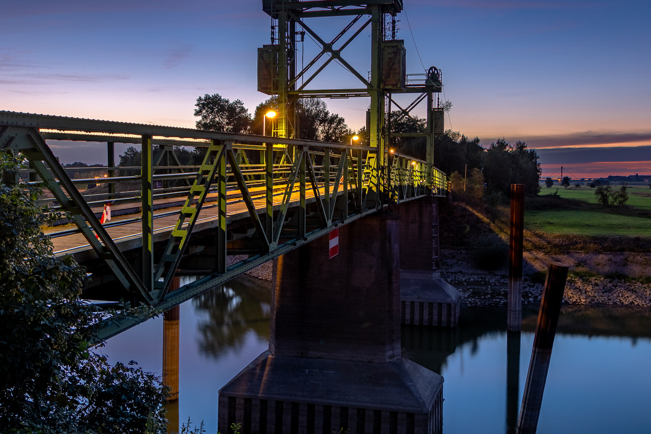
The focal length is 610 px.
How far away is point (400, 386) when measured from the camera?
1786 cm

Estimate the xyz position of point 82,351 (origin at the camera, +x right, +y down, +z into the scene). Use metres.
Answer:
(-2.14, 1.18, 5.35)

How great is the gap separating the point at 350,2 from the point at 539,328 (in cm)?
1271

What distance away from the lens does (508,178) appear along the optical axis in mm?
79650

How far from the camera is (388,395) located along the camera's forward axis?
1770 centimetres

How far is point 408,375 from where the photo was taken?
18.5m

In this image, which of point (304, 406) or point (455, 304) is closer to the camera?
point (304, 406)

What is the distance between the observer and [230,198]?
9.36 metres

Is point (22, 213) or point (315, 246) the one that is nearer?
point (22, 213)

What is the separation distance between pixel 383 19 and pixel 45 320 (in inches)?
751

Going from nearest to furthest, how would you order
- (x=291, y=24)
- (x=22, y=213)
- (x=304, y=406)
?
(x=22, y=213) → (x=304, y=406) → (x=291, y=24)

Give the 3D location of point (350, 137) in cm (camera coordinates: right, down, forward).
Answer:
(101, -317, 2412)

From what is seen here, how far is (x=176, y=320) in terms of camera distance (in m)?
22.2

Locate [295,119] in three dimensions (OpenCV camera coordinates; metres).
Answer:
(-1.00, -3.29, 20.43)

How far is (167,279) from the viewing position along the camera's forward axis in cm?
663

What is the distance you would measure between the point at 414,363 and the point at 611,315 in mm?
21427

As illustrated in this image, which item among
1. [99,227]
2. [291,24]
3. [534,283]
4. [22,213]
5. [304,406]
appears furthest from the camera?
[534,283]

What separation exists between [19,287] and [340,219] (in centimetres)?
1036

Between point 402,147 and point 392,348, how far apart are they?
5906 cm

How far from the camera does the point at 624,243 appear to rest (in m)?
49.5

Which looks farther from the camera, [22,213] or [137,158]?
[137,158]

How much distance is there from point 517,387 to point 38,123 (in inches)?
948

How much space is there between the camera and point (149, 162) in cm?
602
